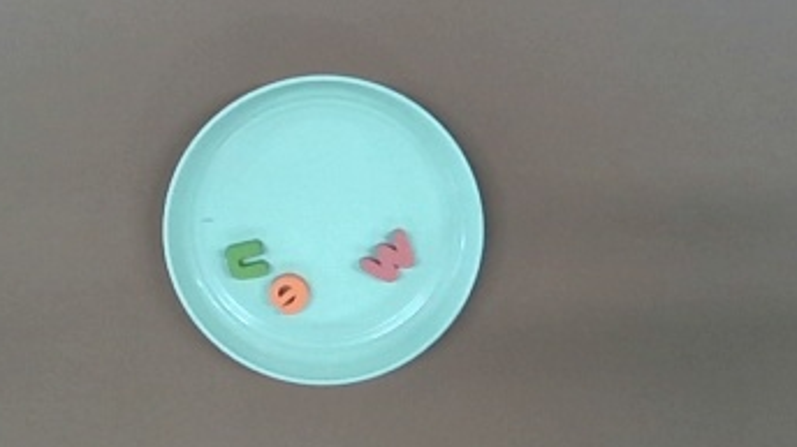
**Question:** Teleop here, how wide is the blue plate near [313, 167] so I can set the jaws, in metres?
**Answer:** around 0.199 metres

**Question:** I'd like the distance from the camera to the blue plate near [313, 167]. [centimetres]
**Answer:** around 56.7 centimetres

